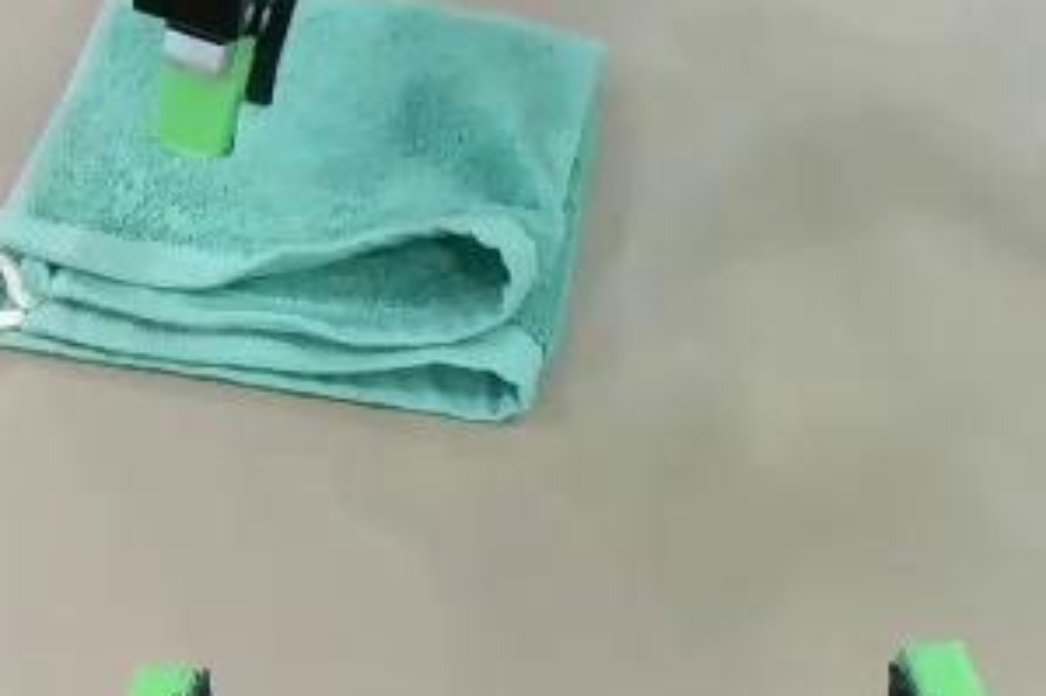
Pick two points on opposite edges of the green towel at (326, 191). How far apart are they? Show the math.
Real span ~ 18.2 cm
Edge pixels: (37, 147), (577, 230)
Span in the image = sqrt((577 - 37)**2 + (230 - 147)**2) = 546 px
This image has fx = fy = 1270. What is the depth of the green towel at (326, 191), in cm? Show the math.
Depth = focal length * real span / span in the image = 1270 * 18.2 / 546 = 42.3 cm
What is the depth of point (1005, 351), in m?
0.415
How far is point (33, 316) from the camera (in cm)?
37.7
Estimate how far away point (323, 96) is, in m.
0.451
